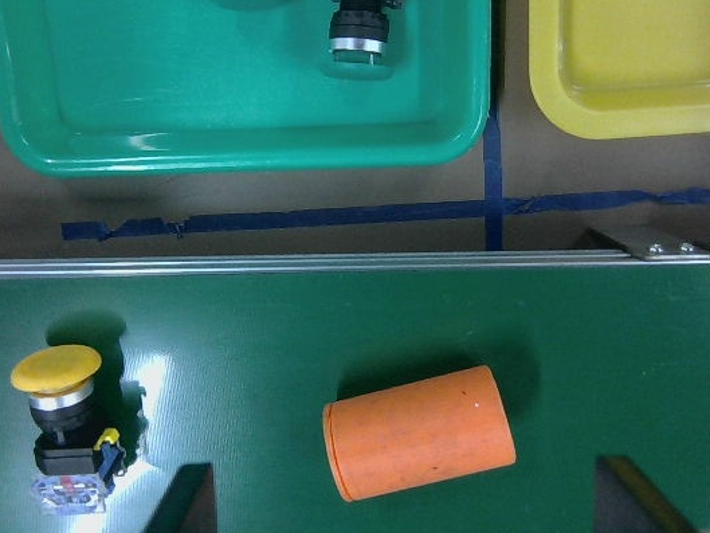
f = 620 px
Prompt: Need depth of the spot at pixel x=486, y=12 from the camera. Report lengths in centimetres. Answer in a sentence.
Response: Along the camera's viewing axis, the spot at pixel x=486, y=12 is 30.1 cm out.

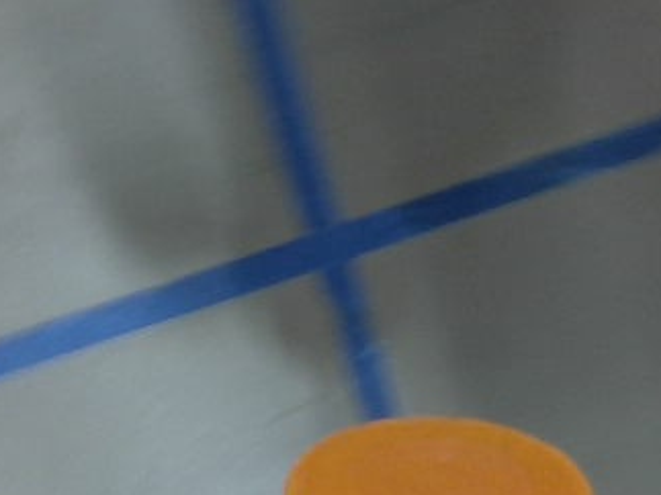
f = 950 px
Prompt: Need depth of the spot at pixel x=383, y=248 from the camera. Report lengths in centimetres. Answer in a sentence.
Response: Along the camera's viewing axis, the spot at pixel x=383, y=248 is 25.7 cm out.

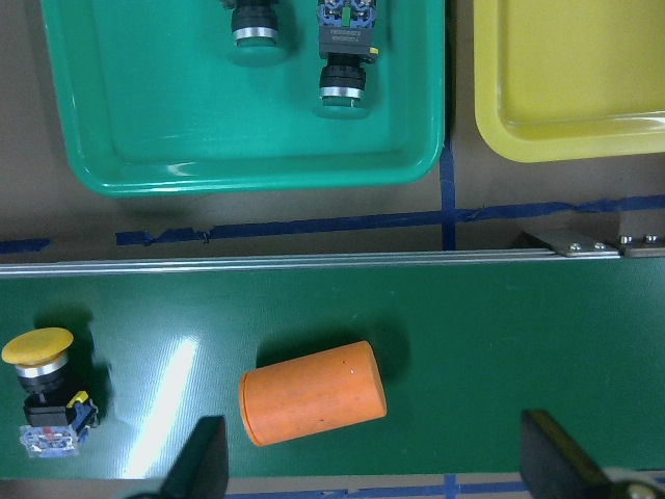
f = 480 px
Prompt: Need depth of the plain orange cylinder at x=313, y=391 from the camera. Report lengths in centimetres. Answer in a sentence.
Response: Along the camera's viewing axis, the plain orange cylinder at x=313, y=391 is 28.1 cm out.

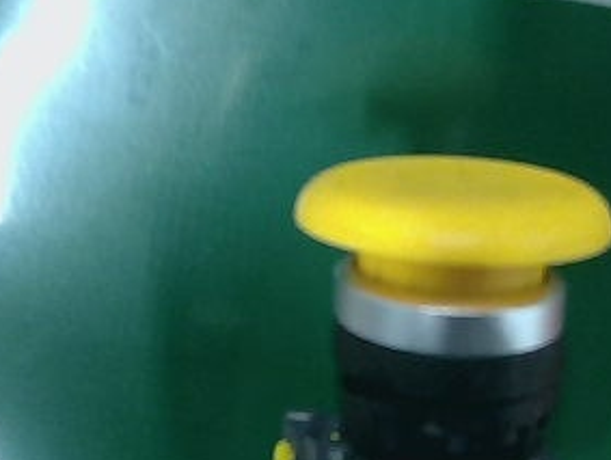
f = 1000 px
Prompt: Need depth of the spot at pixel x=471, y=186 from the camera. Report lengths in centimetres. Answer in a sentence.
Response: Along the camera's viewing axis, the spot at pixel x=471, y=186 is 13.2 cm out.

